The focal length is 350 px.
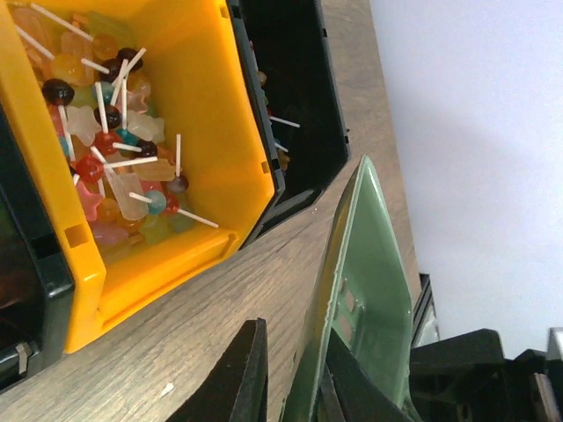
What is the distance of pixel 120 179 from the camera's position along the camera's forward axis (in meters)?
0.195

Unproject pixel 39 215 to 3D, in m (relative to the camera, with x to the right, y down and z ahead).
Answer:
(-0.080, 0.001, 0.111)

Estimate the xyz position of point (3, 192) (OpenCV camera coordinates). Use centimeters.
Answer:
(-8.7, -0.7, 10.5)

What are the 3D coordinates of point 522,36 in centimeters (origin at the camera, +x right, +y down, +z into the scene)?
(37.7, -28.3, 54.3)

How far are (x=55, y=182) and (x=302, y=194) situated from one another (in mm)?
212

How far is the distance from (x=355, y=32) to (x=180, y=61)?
16.46 inches

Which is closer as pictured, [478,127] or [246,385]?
[246,385]

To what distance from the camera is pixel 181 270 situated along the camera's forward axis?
203 millimetres

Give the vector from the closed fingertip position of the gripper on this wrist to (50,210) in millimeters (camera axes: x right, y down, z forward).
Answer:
(-79, -36, 18)

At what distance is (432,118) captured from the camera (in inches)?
25.64

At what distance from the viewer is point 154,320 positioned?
0.228m

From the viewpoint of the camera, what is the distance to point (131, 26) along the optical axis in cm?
21.3

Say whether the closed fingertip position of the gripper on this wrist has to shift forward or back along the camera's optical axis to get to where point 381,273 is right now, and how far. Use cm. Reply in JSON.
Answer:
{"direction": "forward", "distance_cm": 5.2}

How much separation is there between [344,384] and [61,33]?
8.85 inches

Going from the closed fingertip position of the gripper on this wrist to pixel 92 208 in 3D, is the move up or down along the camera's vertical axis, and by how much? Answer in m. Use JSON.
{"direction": "up", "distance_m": 0.038}

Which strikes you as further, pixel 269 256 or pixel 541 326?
pixel 541 326

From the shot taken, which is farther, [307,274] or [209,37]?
[307,274]

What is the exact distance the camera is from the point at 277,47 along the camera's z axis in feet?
0.988

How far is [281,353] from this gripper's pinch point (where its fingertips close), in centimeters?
2.3

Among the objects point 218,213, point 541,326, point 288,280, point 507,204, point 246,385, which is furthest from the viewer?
point 541,326

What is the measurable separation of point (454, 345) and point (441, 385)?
0.085 ft

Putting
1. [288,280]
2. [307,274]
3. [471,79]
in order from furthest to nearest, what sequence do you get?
1. [471,79]
2. [307,274]
3. [288,280]

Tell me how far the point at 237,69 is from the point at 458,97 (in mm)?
556

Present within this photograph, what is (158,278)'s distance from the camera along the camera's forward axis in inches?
7.32

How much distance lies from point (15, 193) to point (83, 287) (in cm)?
3.8

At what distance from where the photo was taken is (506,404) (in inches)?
6.99

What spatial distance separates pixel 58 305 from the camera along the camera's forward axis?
0.391ft
